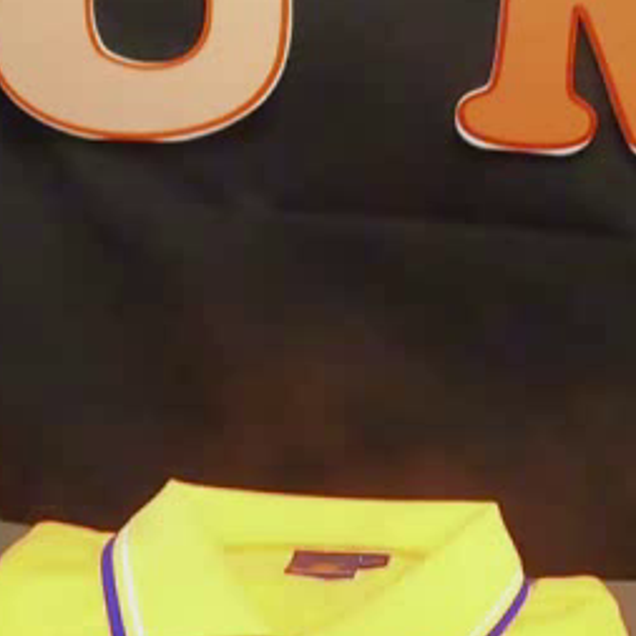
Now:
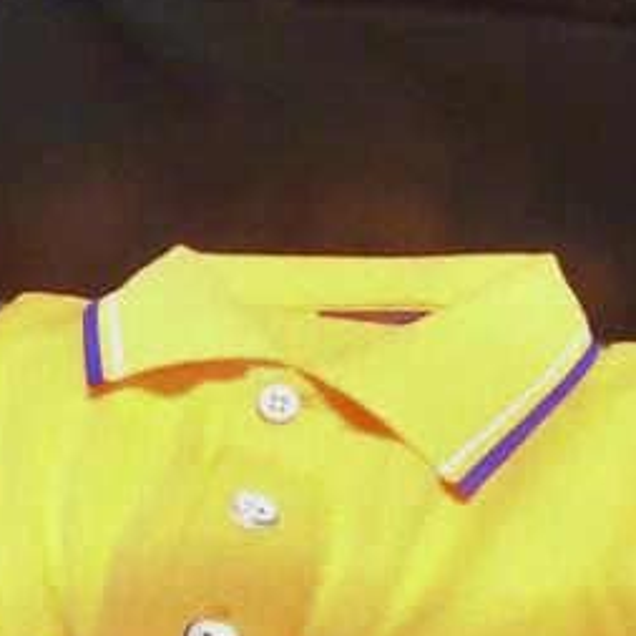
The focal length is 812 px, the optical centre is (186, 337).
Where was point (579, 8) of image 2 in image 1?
[537, 216]
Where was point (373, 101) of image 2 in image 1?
[336, 302]
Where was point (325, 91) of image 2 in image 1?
[292, 291]
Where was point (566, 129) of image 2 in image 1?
[516, 330]
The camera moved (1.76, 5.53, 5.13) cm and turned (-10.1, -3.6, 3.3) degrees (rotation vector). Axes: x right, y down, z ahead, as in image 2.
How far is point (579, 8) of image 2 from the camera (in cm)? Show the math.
Same point in image 1: (537, 216)
Lens distortion: too large to triangulate
Estimated depth ≈ 54.3 cm
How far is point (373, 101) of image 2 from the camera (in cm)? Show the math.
Same point in image 1: (336, 302)
Lens distortion: too large to triangulate
Estimated depth ≈ 63.2 cm
